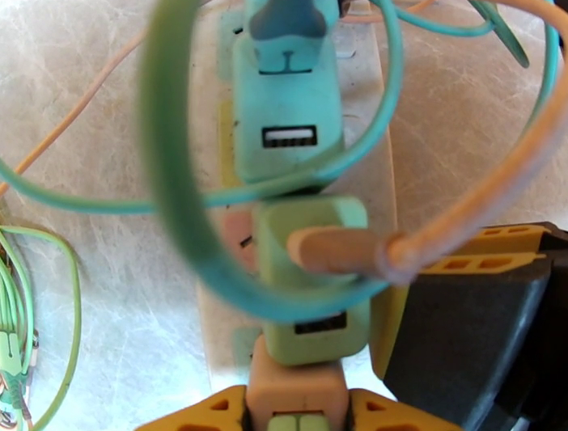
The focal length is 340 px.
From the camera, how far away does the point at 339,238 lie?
63 mm

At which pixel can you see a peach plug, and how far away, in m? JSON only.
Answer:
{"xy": [295, 386], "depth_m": 0.072}

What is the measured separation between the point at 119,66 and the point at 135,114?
31mm

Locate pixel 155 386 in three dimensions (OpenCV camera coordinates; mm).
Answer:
(-65, 85, 145)

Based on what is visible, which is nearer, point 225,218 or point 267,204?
point 267,204

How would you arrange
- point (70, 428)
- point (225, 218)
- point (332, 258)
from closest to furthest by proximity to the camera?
point (332, 258)
point (225, 218)
point (70, 428)

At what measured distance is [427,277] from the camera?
80 mm

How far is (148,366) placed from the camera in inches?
5.70

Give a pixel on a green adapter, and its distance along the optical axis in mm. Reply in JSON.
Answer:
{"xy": [315, 346], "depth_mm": 77}

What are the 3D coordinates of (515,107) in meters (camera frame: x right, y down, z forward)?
(0.140, -0.068, 0.163)

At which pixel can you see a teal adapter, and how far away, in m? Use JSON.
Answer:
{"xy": [287, 107], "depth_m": 0.074}

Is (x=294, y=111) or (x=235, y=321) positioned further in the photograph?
(x=235, y=321)

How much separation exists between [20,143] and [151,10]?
102mm

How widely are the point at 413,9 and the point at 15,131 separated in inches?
9.37

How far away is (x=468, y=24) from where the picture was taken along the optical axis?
16.1 centimetres

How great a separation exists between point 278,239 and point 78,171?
0.126 meters

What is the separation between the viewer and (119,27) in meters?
0.146

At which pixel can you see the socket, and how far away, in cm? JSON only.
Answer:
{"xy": [384, 179], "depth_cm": 12.5}

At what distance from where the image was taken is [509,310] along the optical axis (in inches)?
2.45

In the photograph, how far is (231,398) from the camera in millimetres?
79

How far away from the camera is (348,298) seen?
6.5cm
